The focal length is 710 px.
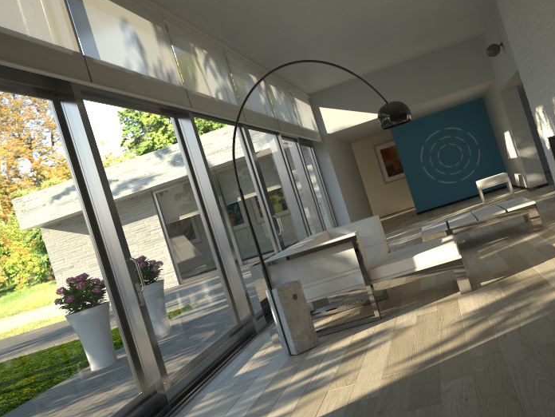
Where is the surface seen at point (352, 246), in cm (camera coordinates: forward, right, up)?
(524, 56, -28)

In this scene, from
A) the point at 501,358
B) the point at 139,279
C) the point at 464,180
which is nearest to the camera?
the point at 501,358

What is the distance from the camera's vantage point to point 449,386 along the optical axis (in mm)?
3097

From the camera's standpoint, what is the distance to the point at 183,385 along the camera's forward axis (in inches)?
187

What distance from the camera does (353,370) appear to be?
12.9 feet

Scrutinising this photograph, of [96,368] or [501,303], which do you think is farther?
[501,303]

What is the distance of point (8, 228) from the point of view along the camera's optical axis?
3.66 metres

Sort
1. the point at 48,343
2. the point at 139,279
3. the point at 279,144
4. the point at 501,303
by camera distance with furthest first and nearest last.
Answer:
the point at 279,144, the point at 139,279, the point at 501,303, the point at 48,343

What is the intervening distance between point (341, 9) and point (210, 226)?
136 inches

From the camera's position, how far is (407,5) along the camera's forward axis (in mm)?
9046

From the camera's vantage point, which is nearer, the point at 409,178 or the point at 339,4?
the point at 339,4

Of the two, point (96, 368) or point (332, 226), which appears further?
point (332, 226)

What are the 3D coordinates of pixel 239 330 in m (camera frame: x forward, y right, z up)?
(6.18, -0.33, -1.05)

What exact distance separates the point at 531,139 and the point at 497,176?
3.36 ft

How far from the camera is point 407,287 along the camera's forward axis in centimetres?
621

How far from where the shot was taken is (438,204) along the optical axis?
16.7 metres

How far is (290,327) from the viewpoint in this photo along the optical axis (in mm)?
4849

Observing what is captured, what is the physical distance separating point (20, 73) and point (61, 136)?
0.48 m

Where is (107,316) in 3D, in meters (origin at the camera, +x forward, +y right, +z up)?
(4.34, -1.02, -0.65)

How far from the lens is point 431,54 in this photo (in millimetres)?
13236

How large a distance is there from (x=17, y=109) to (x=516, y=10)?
6.02 m

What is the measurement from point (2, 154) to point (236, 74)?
4.91 metres

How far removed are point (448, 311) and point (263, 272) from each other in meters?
1.42
